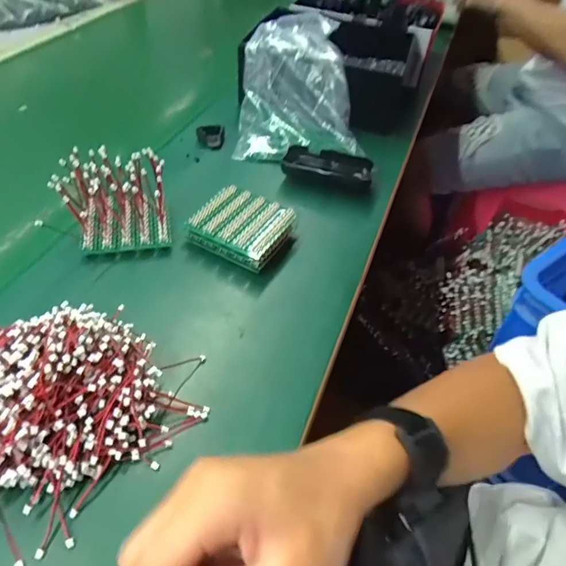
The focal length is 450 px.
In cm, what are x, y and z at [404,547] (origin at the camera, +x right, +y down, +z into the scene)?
(6.6, 14.3, 24.3)

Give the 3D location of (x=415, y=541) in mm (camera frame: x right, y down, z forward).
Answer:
(71, 138, 242)

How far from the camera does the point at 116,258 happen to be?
44.8 cm

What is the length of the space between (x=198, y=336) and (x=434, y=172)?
0.80 meters

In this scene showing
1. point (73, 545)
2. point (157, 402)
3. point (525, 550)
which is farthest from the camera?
point (525, 550)

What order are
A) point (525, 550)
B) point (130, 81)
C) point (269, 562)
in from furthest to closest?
1. point (130, 81)
2. point (525, 550)
3. point (269, 562)

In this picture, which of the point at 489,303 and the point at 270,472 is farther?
the point at 489,303

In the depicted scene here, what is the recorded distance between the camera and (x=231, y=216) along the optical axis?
1.504 feet

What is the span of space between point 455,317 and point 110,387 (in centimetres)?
64.4

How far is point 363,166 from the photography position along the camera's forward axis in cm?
56.6

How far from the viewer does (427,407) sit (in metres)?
0.33

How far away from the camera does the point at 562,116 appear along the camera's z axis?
40.18 inches

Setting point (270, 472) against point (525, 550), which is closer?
point (270, 472)

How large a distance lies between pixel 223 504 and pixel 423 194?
1.00m

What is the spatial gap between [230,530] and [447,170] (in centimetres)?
99.0

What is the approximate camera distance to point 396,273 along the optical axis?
100.4 cm

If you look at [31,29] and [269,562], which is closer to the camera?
[269,562]

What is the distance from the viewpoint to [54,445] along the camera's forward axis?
29.0cm

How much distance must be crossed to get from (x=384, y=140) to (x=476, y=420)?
49.7 centimetres

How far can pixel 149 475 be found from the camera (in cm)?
30.8

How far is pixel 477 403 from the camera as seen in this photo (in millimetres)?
333

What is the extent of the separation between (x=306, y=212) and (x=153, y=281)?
18.1cm

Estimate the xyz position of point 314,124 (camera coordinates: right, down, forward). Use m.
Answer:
(0.043, -0.216, 0.615)
